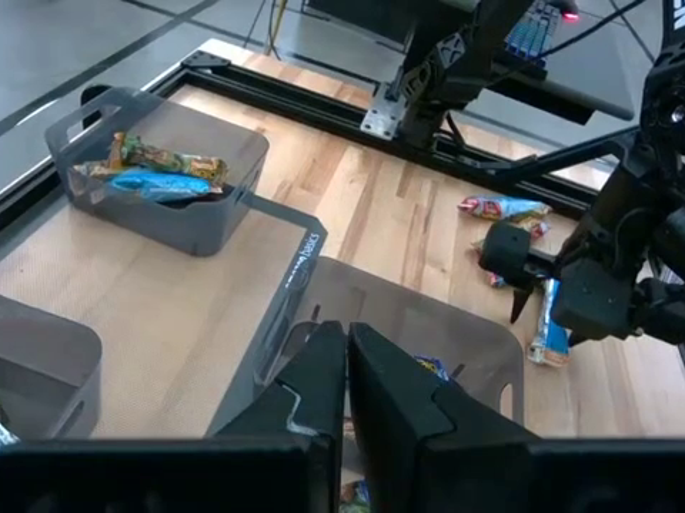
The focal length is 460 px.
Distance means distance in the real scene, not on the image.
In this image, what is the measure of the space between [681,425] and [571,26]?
3.174 ft

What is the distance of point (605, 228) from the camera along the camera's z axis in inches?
16.41

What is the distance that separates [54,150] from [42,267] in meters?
0.114

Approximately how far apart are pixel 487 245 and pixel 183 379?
0.312 m

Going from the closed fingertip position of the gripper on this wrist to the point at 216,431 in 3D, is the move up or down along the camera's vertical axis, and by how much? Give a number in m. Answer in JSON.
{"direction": "down", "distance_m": 0.116}

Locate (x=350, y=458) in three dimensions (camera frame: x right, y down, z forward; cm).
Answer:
(0.5, 15.3, 35.0)

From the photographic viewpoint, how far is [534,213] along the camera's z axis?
644 millimetres

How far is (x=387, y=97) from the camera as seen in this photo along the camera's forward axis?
0.754 metres

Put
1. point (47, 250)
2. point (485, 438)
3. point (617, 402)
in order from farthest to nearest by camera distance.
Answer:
point (617, 402), point (47, 250), point (485, 438)

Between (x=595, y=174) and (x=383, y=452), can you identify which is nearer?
(x=383, y=452)

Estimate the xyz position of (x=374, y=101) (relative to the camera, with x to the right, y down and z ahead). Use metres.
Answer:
(0.049, -0.246, 0.743)

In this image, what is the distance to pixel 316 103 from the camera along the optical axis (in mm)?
728

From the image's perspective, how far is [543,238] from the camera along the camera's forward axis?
0.639m

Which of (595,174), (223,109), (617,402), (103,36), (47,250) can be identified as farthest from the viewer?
(103,36)

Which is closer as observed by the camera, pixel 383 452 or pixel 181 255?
pixel 383 452

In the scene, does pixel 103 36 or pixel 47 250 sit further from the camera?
pixel 103 36

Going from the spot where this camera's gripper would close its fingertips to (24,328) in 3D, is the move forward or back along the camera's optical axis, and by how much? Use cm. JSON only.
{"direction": "forward", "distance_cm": 20.3}

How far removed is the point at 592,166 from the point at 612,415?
486 millimetres

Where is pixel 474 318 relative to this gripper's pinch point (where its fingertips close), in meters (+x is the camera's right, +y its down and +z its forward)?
(0.109, 0.032, 0.288)

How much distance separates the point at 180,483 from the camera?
34 mm

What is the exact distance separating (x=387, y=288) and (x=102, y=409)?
0.255 metres

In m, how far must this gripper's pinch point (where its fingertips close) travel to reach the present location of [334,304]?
0.351

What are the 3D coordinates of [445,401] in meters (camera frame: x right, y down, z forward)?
(0.015, 0.021, 0.069)

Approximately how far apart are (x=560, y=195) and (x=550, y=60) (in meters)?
0.401

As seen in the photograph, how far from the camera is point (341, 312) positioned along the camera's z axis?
0.453 meters

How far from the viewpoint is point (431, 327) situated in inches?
16.58

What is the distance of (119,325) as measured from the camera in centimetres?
38.9
